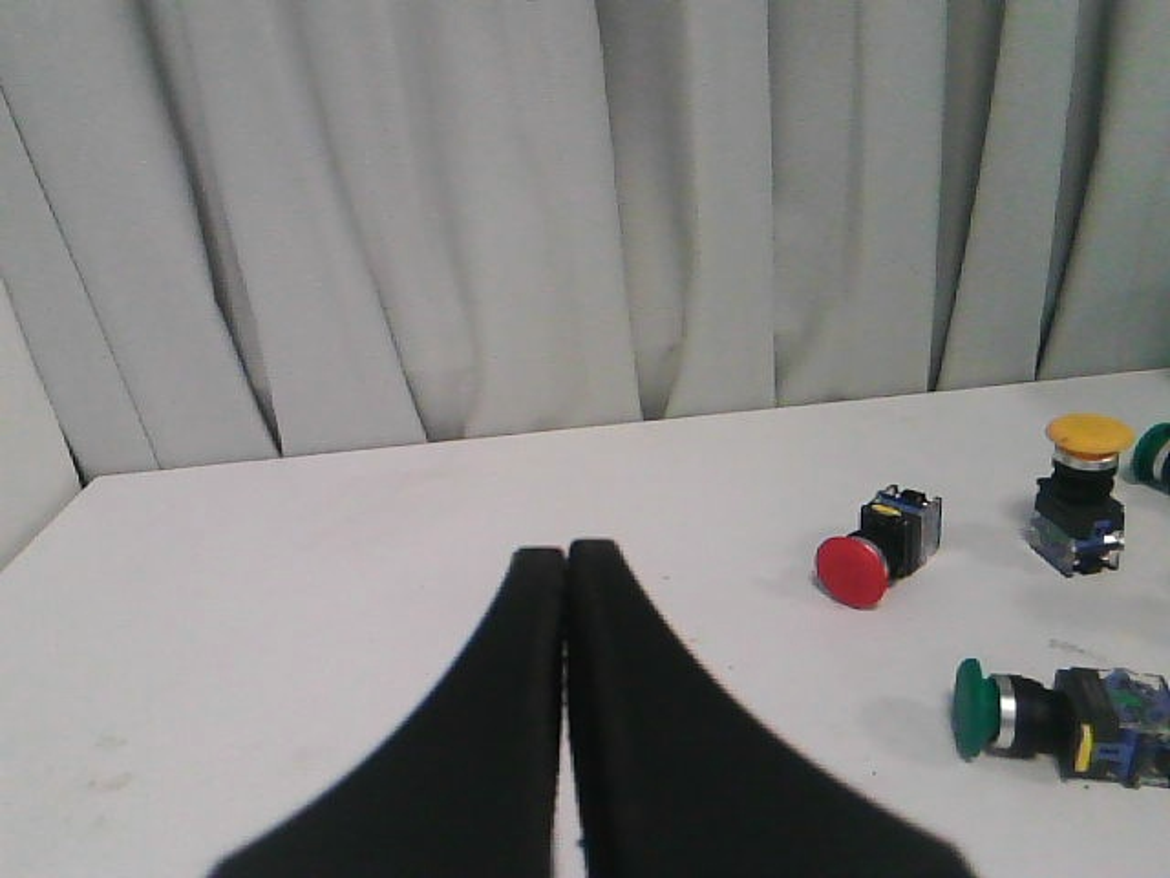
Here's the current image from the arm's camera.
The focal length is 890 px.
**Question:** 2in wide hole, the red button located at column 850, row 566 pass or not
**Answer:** yes

